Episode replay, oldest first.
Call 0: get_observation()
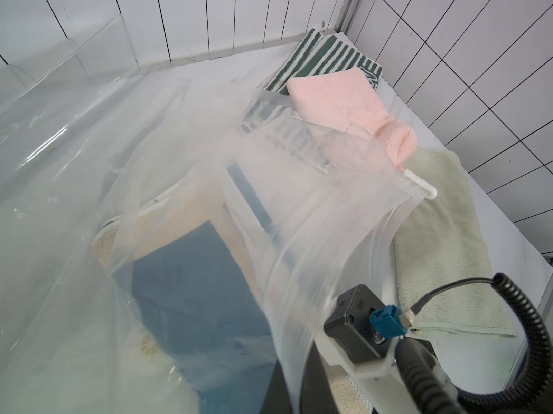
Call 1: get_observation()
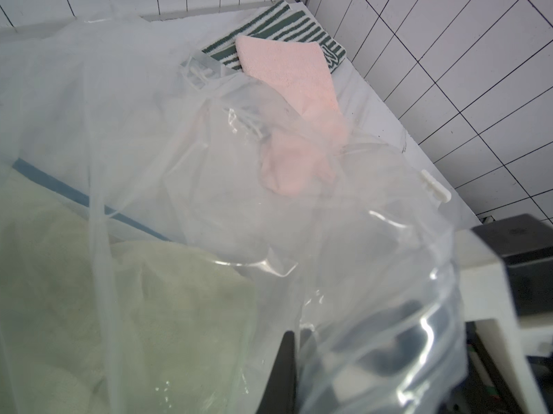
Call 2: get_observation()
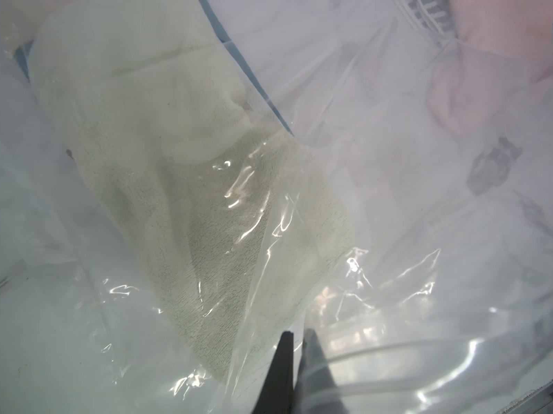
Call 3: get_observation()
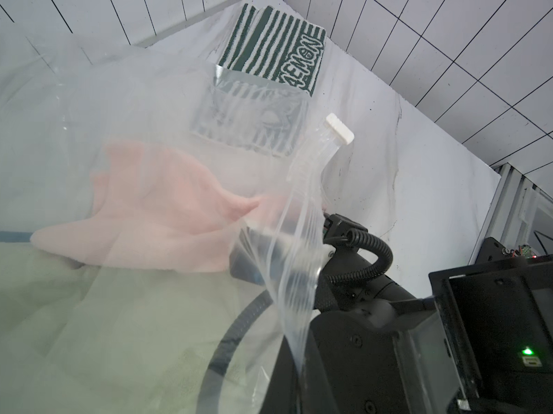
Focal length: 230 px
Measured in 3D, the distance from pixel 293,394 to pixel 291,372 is 0.8 cm.
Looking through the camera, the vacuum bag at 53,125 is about 36.6 cm away.
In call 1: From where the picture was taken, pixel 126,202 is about 29.7 cm away.
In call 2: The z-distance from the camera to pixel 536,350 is 27.8 cm.
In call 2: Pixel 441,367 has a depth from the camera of 25.7 cm.
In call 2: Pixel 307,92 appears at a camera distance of 26.9 cm.
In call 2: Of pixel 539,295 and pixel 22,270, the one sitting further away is pixel 539,295.
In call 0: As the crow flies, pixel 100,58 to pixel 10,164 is 18.5 cm.
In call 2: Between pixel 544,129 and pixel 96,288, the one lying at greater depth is pixel 544,129.
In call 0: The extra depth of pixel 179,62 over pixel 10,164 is 12.7 cm.
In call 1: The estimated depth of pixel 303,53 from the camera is 47.9 cm.
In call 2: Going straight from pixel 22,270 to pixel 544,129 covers 62.4 cm.
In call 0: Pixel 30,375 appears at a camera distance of 22.5 cm.
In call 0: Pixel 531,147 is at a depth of 41.5 cm.
